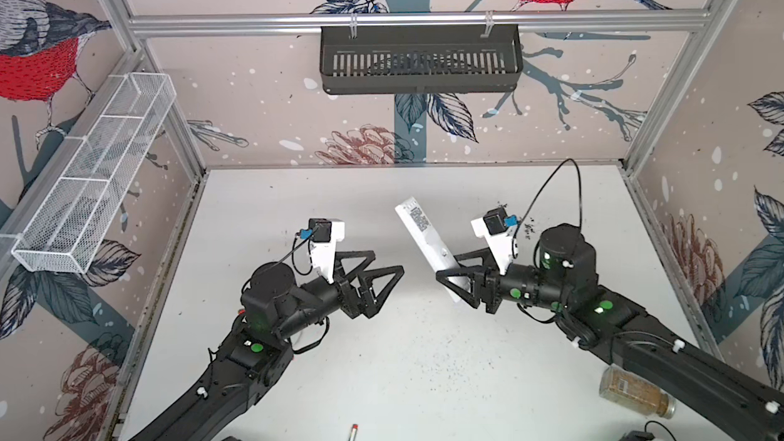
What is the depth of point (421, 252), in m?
0.727
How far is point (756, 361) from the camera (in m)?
0.844
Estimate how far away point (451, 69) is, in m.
1.097
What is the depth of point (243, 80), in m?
1.104
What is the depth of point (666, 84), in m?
1.081
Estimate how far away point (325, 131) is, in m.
1.227
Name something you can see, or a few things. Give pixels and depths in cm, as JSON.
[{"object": "white wire mesh shelf", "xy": [114, 133], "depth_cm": 88.3}, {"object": "black hanging basket shelf", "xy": [354, 60], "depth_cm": 97.7}]
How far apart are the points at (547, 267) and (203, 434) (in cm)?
46.7
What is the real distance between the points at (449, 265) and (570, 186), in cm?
62.2
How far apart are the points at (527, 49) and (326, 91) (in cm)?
47.0
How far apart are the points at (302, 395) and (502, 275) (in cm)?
46.1
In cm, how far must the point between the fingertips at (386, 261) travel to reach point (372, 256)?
5.0
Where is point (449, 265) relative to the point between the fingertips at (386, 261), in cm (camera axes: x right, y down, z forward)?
10.2, 0.7, 0.0
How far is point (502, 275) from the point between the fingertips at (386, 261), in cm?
18.3
